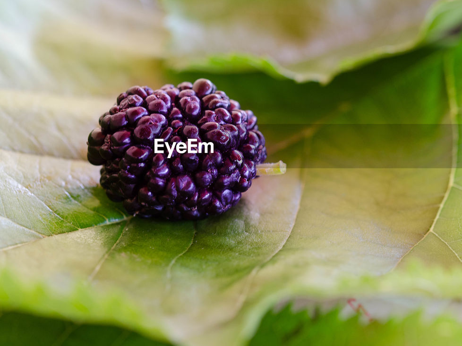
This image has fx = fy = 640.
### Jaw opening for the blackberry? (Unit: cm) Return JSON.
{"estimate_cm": 1.7}

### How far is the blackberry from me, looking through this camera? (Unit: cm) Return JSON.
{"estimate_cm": 8.1}

